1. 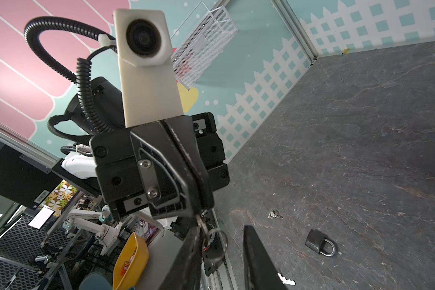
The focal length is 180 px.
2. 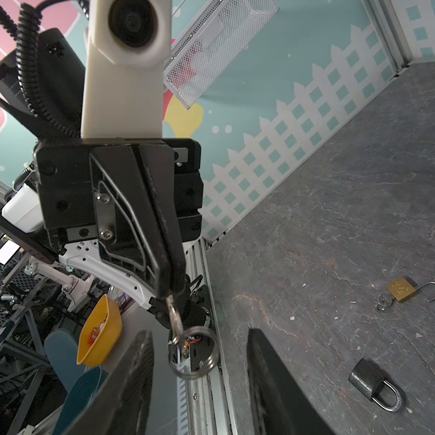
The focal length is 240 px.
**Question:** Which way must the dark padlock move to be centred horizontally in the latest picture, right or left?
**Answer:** Left.

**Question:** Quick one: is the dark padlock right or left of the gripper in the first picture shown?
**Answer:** Right.

